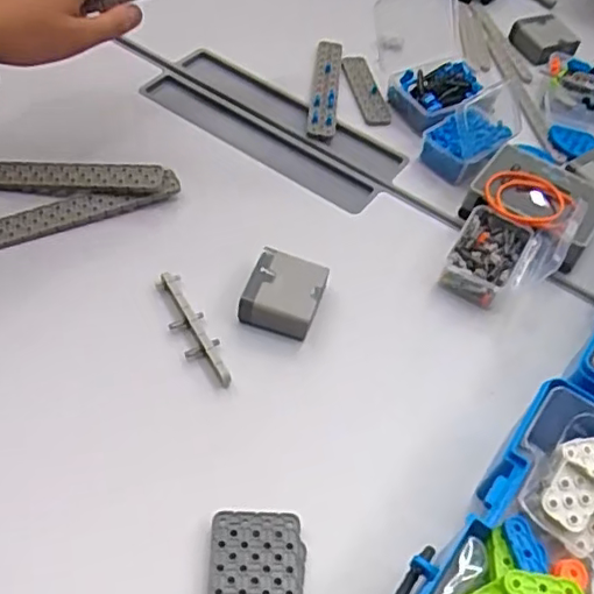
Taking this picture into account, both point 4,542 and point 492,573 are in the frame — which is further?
point 4,542

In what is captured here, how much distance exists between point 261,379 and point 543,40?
0.515m

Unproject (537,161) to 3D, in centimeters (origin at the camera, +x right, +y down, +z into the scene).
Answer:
(20.3, -11.4, 56.7)

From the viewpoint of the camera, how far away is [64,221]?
0.512 m

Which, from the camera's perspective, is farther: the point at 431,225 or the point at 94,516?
the point at 431,225

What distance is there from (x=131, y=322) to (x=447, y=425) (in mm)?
229

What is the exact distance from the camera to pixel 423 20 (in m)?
0.709

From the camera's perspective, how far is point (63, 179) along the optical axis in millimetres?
526

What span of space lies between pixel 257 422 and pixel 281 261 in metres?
0.115

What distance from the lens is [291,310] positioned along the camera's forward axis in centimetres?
46.3

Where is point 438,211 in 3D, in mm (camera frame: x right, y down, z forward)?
(120, -73, 573)

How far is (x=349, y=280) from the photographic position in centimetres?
50.9

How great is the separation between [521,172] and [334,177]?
154 millimetres

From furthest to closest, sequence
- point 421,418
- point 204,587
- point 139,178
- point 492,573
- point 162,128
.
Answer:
point 162,128
point 139,178
point 421,418
point 204,587
point 492,573

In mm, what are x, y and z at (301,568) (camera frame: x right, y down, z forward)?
(2, 151, 373)

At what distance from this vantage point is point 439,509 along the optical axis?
0.420 meters

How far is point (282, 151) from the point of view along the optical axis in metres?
0.599

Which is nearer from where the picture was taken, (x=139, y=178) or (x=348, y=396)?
(x=348, y=396)

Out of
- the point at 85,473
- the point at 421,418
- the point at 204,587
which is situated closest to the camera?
the point at 204,587

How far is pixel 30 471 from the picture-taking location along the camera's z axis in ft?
1.346

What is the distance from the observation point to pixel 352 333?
0.483 m

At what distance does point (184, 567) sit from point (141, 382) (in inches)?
4.96

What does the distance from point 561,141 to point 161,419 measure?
446 millimetres
